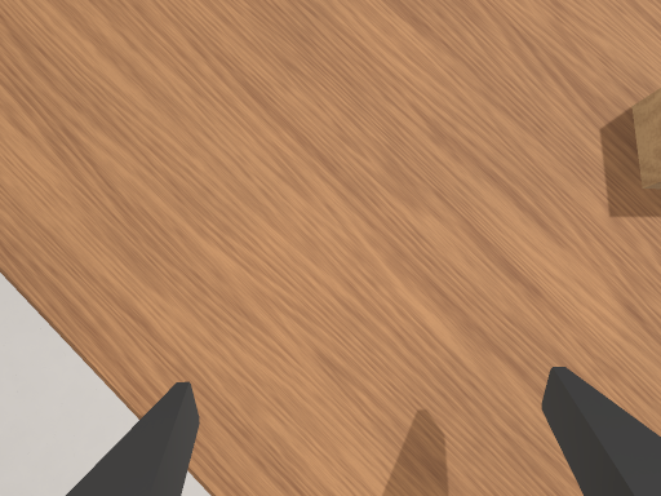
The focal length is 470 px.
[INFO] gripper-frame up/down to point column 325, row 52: 8.3 cm up
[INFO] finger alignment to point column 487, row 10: 6.4 cm to the right / 9.8 cm up
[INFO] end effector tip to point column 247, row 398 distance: 6.1 cm
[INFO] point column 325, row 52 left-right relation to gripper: Left
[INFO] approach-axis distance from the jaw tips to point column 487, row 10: 14.3 cm
